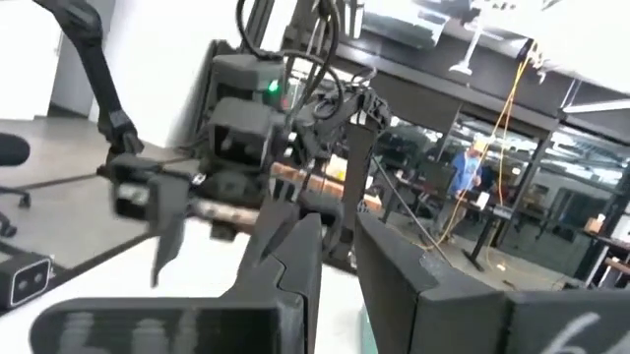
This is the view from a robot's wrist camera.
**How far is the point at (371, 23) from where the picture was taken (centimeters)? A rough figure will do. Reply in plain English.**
In camera coordinates, the point at (371, 23) has a depth of 331 centimeters.

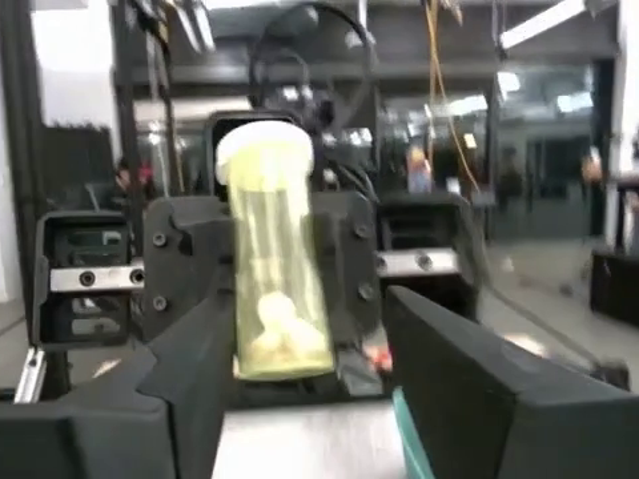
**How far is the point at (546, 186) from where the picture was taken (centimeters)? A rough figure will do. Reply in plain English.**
In camera coordinates, the point at (546, 186) has a depth of 451 centimeters.

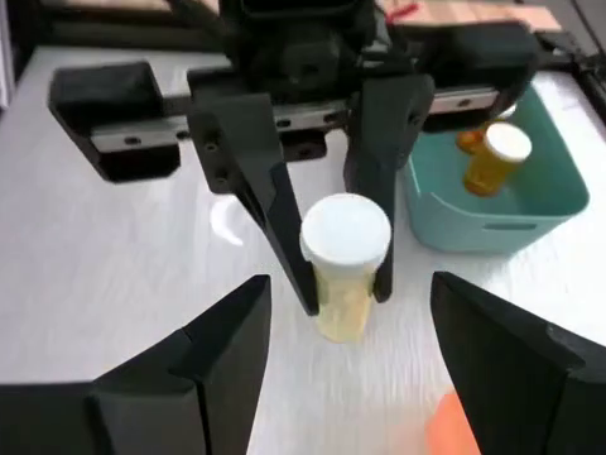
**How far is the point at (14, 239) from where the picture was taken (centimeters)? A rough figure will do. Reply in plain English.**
In camera coordinates, the point at (14, 239) has a depth of 36 centimeters.

